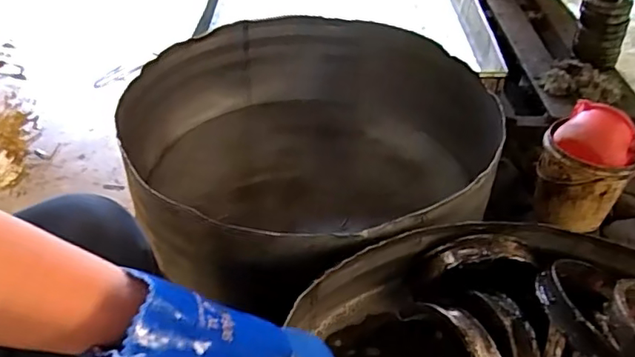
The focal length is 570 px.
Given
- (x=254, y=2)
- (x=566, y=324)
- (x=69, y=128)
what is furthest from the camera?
(x=254, y=2)

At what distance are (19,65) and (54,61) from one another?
0.323 feet

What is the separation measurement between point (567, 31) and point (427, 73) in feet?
2.509

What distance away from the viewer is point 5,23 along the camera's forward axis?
1889mm

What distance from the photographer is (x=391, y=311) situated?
65.8 cm

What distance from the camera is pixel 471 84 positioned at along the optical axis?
97.2 centimetres

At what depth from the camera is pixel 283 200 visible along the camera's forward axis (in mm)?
1045

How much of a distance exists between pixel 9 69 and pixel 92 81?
11.34 inches

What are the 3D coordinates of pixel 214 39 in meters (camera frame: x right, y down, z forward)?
(-0.189, -0.255, 1.045)

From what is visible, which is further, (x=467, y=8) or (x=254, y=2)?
(x=254, y=2)

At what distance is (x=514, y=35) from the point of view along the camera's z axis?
5.168 feet

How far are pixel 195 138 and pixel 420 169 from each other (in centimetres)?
43.6

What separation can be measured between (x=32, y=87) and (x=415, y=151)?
3.628 feet

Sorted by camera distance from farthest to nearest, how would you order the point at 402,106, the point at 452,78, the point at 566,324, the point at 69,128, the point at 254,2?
the point at 254,2
the point at 69,128
the point at 402,106
the point at 452,78
the point at 566,324

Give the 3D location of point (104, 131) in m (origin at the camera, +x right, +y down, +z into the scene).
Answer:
(-0.531, -0.117, 1.423)

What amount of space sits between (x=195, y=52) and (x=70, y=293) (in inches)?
29.23

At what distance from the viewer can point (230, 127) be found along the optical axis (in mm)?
1122

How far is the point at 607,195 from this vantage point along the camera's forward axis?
1.029m

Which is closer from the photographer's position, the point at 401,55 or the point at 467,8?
the point at 401,55

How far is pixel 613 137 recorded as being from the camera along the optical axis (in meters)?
0.997

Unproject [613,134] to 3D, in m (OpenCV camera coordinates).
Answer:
(0.528, -0.079, 0.997)

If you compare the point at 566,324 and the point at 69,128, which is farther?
the point at 69,128

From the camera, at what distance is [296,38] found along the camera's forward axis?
1112mm
